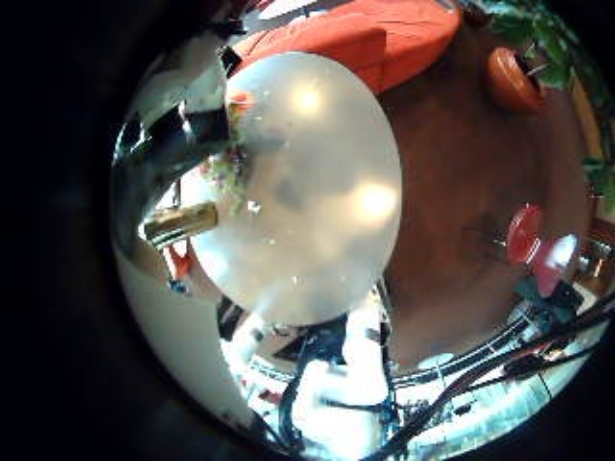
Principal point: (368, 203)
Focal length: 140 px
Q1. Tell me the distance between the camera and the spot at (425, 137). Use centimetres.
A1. 99.2 cm

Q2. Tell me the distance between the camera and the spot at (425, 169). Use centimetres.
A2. 103.1 cm

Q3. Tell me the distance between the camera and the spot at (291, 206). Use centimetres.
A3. 31.4 cm

